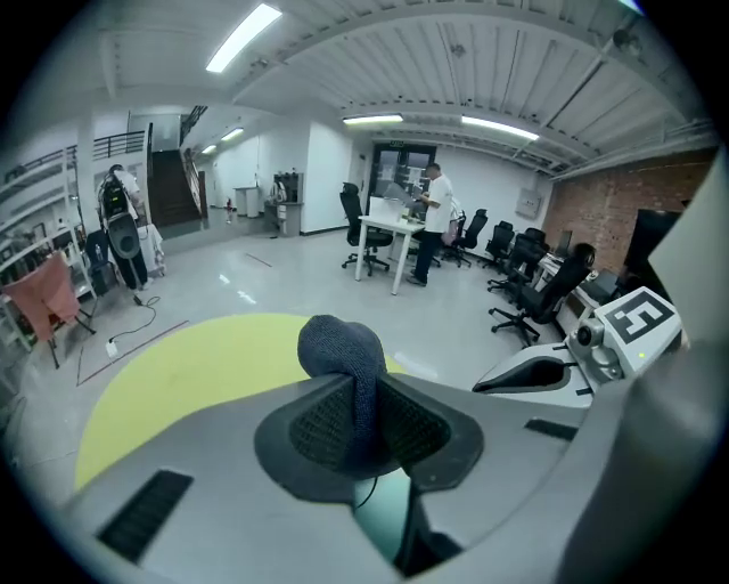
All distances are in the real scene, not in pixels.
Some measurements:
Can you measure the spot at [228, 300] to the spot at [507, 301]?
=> 3.7 m
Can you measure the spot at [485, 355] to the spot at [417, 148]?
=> 5.4 m
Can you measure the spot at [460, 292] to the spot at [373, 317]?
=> 1.5 m
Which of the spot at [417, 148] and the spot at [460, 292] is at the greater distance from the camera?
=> the spot at [417, 148]
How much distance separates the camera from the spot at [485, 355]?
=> 1.3 m
